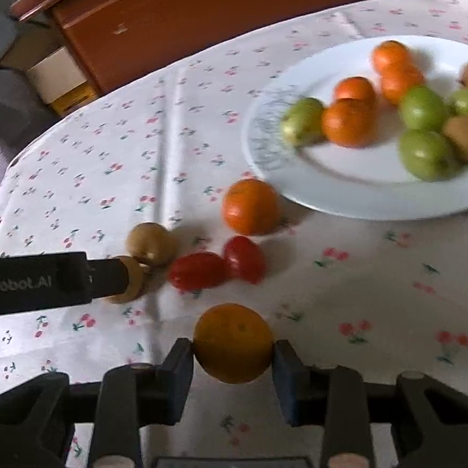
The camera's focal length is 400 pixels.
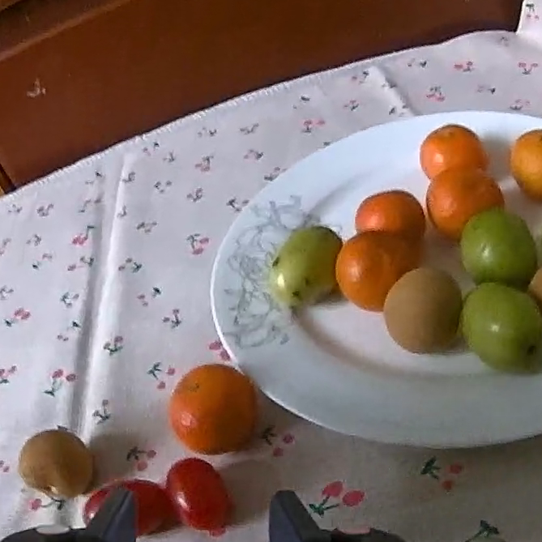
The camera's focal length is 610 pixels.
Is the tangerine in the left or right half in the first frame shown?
right
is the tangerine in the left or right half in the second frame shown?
right
